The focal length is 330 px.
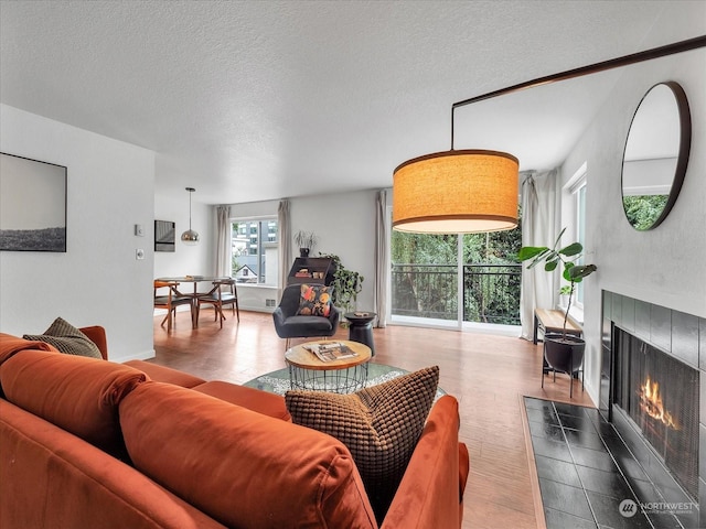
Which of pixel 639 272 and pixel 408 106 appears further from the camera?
pixel 408 106

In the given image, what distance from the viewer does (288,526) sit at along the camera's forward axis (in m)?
0.54

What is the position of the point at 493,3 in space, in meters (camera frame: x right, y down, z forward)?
(0.68, -1.26, 1.58)

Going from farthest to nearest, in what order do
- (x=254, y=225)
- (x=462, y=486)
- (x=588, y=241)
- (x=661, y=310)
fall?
(x=254, y=225), (x=588, y=241), (x=661, y=310), (x=462, y=486)

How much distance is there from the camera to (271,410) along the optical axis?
151 cm

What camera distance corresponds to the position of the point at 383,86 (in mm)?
2334

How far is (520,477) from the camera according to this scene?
1.74 m

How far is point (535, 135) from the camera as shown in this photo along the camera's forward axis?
322cm

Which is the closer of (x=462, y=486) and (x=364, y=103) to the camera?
(x=462, y=486)

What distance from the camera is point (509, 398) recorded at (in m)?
2.68

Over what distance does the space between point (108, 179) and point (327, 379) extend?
300cm

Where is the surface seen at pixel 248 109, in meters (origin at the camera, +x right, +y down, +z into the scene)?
(-0.86, -1.29, 2.70)

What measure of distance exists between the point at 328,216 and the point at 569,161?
12.6 feet

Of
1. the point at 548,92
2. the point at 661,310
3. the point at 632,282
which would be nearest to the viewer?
the point at 661,310

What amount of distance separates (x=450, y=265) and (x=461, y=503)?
4322 mm

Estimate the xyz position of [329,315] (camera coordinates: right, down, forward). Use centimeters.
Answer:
(-29, 63, 402)

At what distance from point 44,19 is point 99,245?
2111 millimetres

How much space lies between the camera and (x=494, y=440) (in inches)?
82.4

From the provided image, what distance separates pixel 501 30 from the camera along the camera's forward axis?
176cm

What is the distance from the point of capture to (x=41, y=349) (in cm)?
125

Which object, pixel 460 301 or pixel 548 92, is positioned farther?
pixel 460 301

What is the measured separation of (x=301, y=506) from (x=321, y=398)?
1.02 ft

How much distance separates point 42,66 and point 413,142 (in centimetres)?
296
